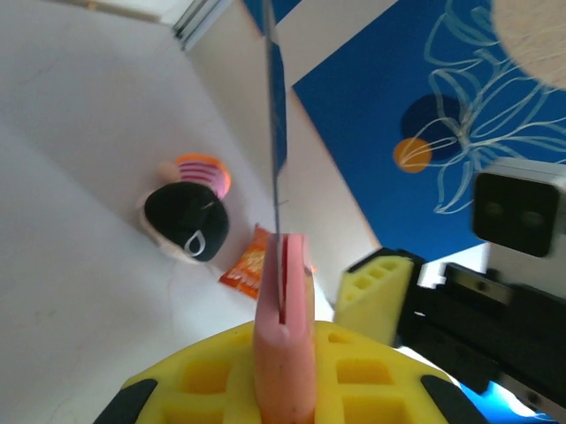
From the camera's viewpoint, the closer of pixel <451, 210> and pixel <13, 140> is pixel <13, 140>.
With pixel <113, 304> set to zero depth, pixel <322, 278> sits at 36.2cm.
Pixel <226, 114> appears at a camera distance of 75.2cm.
